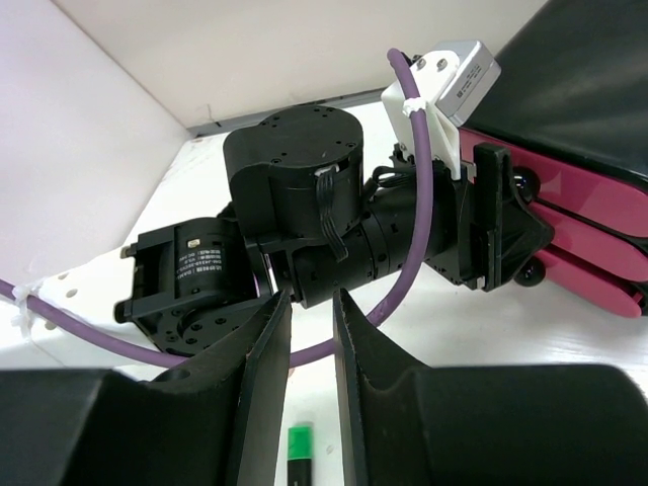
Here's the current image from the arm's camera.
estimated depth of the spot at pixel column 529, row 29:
0.327 m
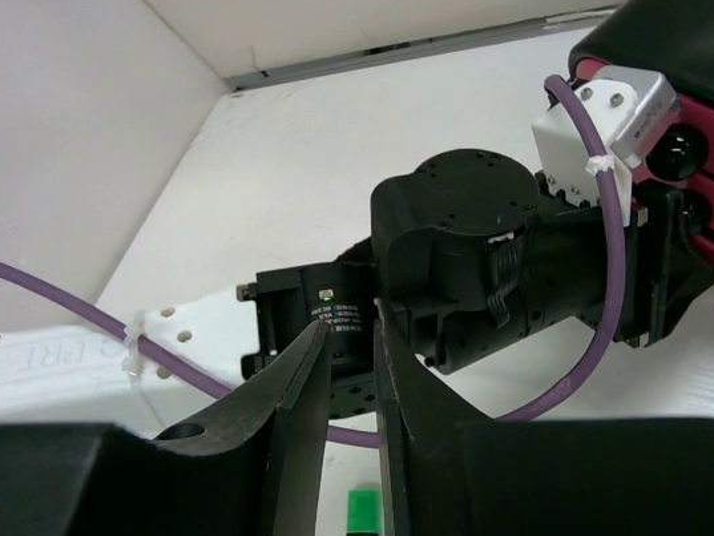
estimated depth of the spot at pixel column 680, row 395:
0.343 m
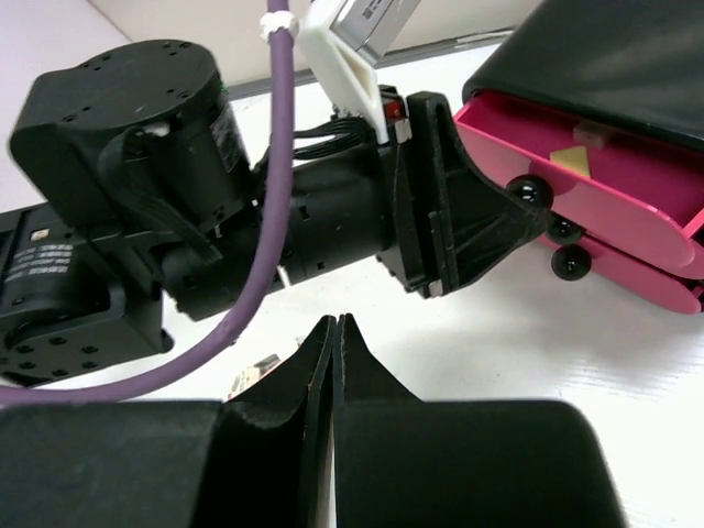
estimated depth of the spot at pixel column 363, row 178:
0.192 m
